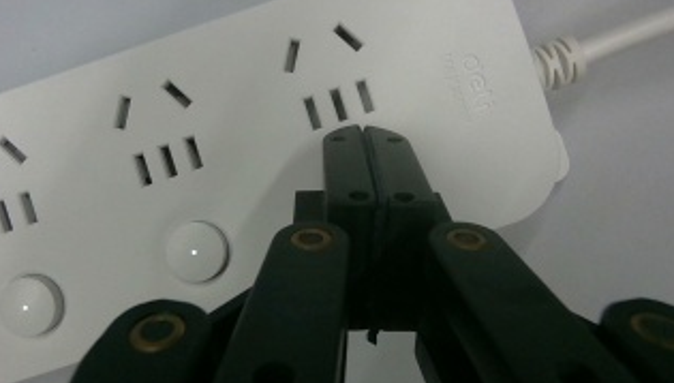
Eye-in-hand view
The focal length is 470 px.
the strip at x=200, y=146 vs the point at x=497, y=304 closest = point at x=497, y=304
the point at x=174, y=157 camera range (m) = 0.109
the point at x=28, y=244 vs the point at x=364, y=313 nearer camera = point at x=364, y=313
estimated 3D distance, the strip at x=200, y=146 to the point at x=497, y=304 (m) = 0.076
